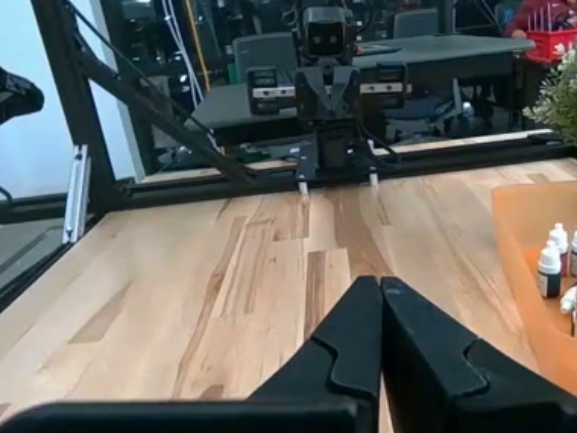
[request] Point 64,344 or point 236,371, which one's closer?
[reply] Point 236,371
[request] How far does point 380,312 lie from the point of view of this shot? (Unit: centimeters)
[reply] 8.4 cm
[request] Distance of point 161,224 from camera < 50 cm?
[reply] No
